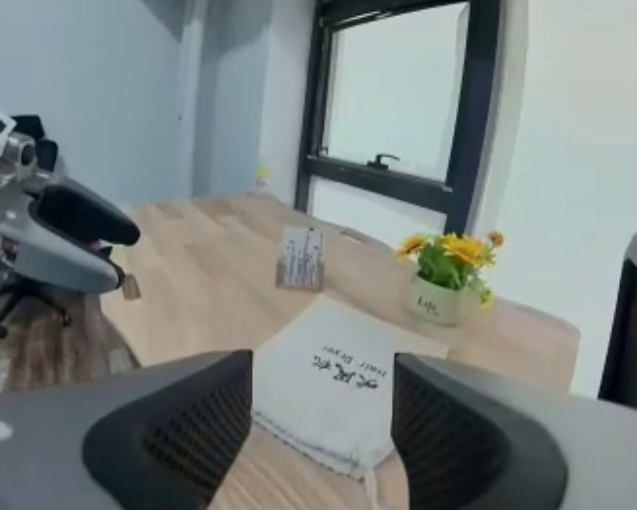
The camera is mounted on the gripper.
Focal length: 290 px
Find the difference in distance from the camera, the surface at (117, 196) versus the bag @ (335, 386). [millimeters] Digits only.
1447

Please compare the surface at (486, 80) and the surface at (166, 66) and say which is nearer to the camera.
surface at (486, 80)

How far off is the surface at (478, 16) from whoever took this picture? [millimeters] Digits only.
685

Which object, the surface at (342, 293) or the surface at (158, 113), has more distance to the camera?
surface at (158, 113)

